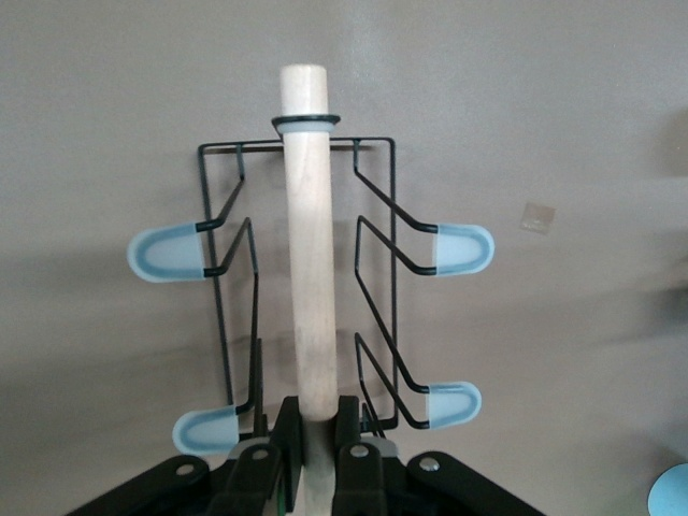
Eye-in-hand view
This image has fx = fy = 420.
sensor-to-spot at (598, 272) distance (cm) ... 38.0
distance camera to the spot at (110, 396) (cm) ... 31.4
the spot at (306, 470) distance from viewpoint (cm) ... 14.6
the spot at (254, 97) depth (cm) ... 29.4
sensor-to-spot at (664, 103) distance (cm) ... 35.9
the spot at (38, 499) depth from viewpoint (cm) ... 31.8
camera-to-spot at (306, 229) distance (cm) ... 12.2
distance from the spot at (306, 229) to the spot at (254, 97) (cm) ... 21.0
